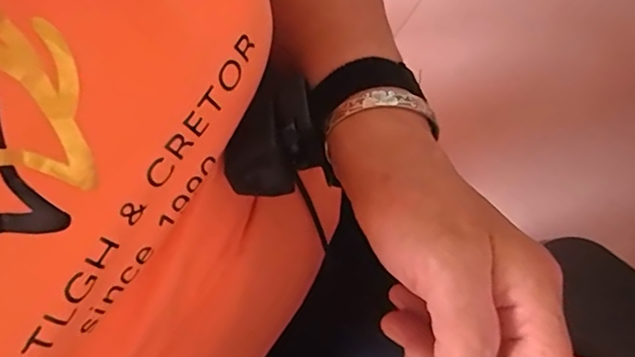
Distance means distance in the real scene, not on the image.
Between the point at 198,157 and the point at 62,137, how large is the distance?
0.06 m

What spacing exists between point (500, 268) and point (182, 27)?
14.1 cm

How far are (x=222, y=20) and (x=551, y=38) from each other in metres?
1.20

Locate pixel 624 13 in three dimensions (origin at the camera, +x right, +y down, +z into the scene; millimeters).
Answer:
(663, -359, 1175)

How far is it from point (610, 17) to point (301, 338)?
1087 millimetres

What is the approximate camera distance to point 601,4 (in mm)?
1184

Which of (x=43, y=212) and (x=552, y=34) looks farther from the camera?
(x=552, y=34)

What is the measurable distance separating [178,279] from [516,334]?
0.491 feet

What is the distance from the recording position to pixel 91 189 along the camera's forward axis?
187 millimetres

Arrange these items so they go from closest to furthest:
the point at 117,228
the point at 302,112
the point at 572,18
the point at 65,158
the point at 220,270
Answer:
1. the point at 65,158
2. the point at 117,228
3. the point at 302,112
4. the point at 220,270
5. the point at 572,18

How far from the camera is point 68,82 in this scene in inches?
6.76

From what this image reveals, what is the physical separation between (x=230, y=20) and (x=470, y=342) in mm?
143

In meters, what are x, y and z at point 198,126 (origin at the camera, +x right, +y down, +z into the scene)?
(-0.045, -0.020, 0.209)

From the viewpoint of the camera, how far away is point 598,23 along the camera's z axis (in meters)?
1.19

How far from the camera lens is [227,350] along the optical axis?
13.32 inches

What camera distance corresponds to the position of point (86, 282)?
0.647 feet

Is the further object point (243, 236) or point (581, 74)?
point (581, 74)

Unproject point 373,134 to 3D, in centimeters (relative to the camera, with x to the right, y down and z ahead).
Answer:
(2.4, -1.9, 23.7)

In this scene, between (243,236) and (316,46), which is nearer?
(316,46)

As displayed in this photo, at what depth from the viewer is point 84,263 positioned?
19.4cm

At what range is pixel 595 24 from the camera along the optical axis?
1.20 meters

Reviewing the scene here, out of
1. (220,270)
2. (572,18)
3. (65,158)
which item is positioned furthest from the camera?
(572,18)

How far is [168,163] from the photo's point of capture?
206mm
